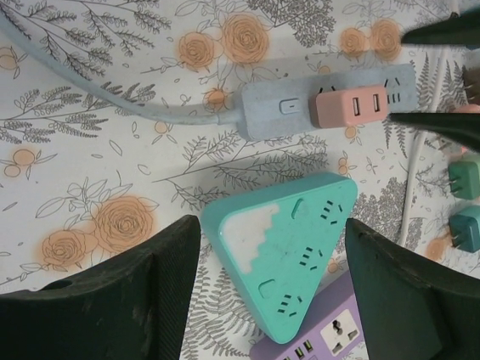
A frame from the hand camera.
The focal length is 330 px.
Question: Determine if the end effector, advanced 30 centimeters along its pointing direction, would still be short of the grey power strip.
Answer: No

Question: Verify: TCP axis passes within 1.4 centimeters of the grey power strip.
Answer: No

